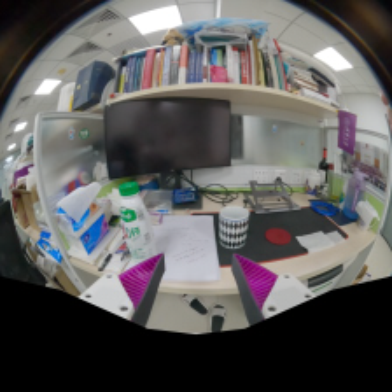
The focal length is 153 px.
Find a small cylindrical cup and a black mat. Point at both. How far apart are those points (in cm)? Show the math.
Small cylindrical cup: at (233, 224), depth ≈ 36.5 cm
Black mat: at (289, 230), depth ≈ 44.1 cm
Gap across the image ≈ 22.9 cm
Depth gap = 44.1 - 36.5 = 7.6 cm
Straight-line distance = √(gap across the image² + depth gap²) = √(22.9² + 7.6²) = 24.1 cm
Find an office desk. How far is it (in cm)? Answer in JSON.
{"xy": [280, 263], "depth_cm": 31.0}
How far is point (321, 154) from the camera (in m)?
0.704
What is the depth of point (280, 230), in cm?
44.8
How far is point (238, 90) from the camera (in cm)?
44.9
